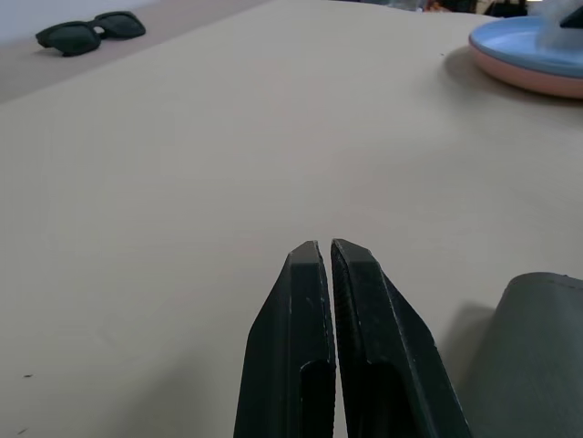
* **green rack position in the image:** Not found
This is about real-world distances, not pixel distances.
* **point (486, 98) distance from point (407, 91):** 68 millimetres
